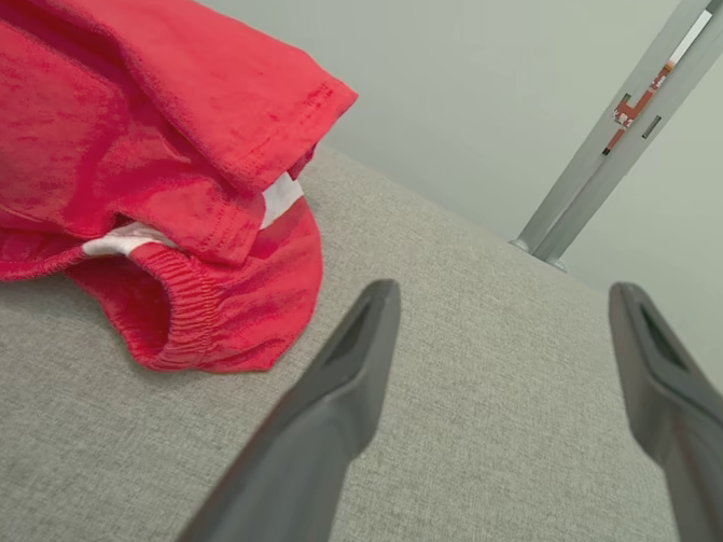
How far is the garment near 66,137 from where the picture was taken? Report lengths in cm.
22.3
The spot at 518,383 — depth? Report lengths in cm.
30.5
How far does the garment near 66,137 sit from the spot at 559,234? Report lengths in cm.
65.8
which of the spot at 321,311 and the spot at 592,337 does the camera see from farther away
spot at 592,337
